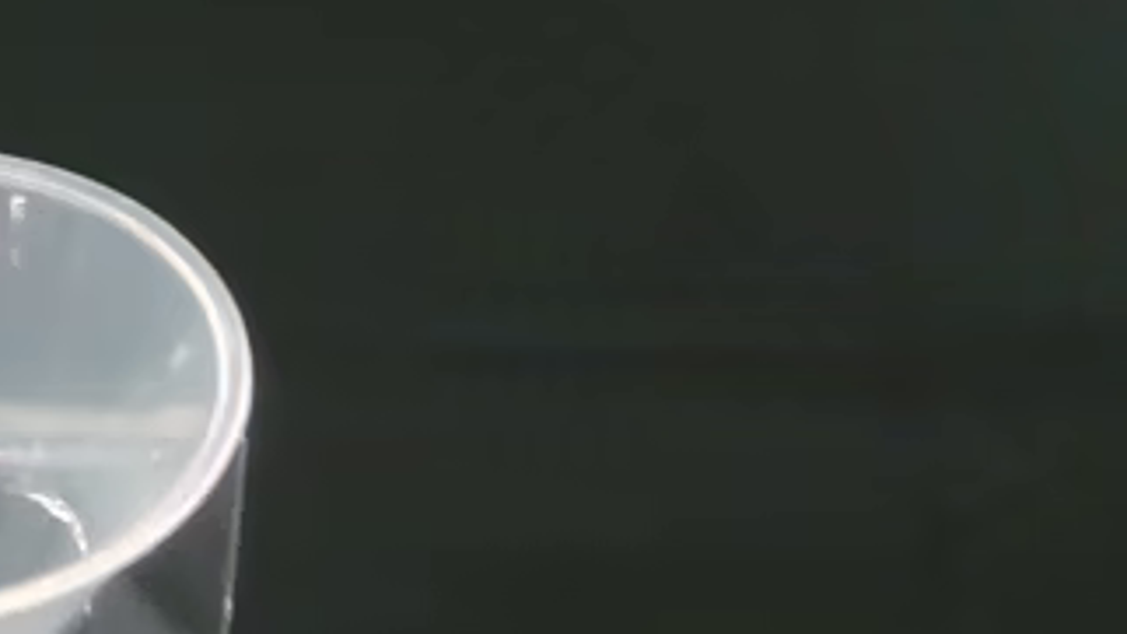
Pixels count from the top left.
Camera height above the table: 403 mm
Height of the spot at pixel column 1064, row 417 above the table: 0 mm
